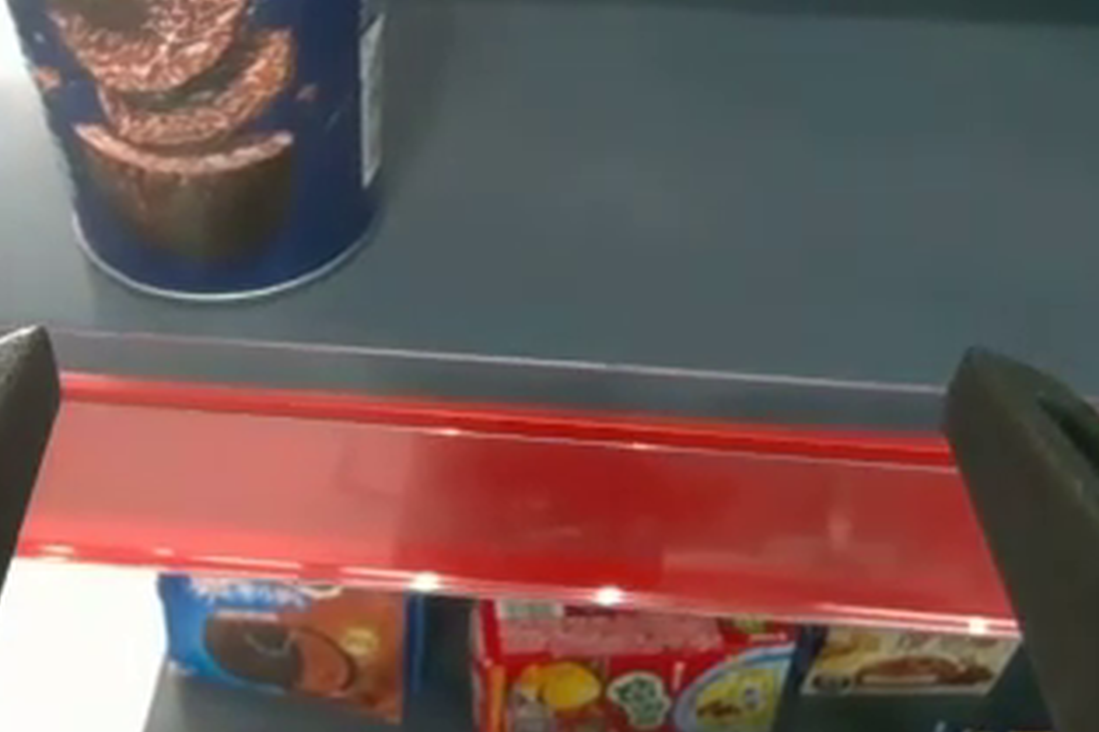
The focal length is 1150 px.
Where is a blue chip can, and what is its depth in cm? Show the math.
Pixel: (183, 26)
Endpoints: (22, 50), (379, 50)
Span in the image = 379 - 22 = 357 px
True span ≈ 6.2 cm
Distance = focal length · true span / span in the image = 1150 · 6.2 / 357 = 20.0 cm
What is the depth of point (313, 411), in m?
0.212
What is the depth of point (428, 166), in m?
0.249
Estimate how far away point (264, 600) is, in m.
0.561
